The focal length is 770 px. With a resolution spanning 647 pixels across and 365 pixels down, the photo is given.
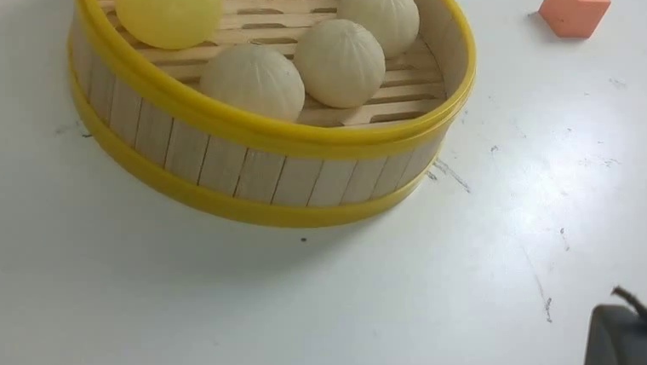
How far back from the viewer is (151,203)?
1.267 feet

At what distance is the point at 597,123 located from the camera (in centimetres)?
54.4

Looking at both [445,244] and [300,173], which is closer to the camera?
[300,173]

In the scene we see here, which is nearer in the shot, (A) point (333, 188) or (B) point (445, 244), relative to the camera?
(A) point (333, 188)

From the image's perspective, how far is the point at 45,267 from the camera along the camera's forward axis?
34.7cm

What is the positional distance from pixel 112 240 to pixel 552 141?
298mm

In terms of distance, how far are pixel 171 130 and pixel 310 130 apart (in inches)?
2.56

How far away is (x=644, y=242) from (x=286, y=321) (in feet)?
0.805

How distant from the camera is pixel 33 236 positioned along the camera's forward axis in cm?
35.6

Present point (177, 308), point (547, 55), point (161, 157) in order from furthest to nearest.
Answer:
point (547, 55) > point (161, 157) > point (177, 308)

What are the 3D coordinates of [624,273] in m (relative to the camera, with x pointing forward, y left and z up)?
(0.446, -0.178, -0.054)

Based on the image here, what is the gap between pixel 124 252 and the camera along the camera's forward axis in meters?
0.363

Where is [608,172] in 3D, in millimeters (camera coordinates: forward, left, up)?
(509, -192, 7)

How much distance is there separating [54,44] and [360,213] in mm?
195

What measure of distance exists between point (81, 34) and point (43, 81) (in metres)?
0.053

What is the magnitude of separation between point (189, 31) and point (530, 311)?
234 millimetres

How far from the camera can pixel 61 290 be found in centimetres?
34.3

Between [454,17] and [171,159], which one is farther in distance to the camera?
[454,17]

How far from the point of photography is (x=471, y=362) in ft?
1.225

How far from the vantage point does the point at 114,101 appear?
1.237ft

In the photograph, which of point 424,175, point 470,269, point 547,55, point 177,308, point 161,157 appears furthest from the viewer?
point 547,55

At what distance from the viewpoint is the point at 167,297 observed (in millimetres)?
353

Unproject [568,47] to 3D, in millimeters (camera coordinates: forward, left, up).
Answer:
(604, -196, 108)
